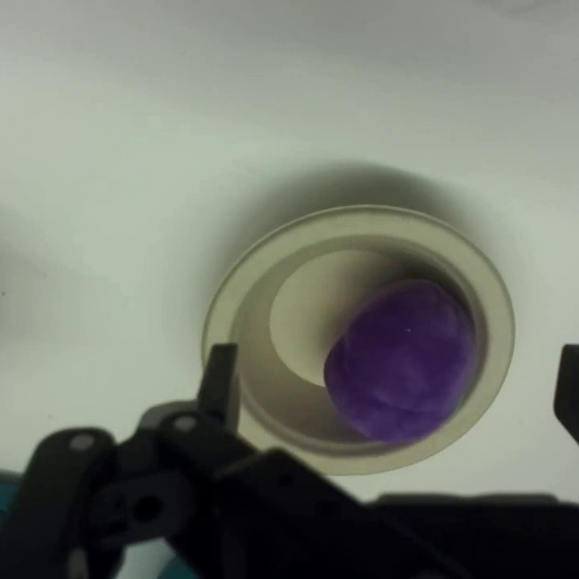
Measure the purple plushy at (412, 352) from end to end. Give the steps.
Actual size ≈ 8.1 cm
Opposite edges: (353, 427), (456, 298)
Apparent size = √((456 − 353)² + (427 − 298)²) = 165 px
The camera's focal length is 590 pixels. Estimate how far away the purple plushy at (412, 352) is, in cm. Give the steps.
Distance = focal length × actual size / apparent size = 590 × 8.1 / 165 = 29.0 cm
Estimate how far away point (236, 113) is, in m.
0.284
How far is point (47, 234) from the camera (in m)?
0.310
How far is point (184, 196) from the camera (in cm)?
30.2
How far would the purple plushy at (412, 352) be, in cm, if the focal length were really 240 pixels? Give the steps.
Distance = focal length × actual size / apparent size = 240 × 8.1 / 165 = 11.8 cm
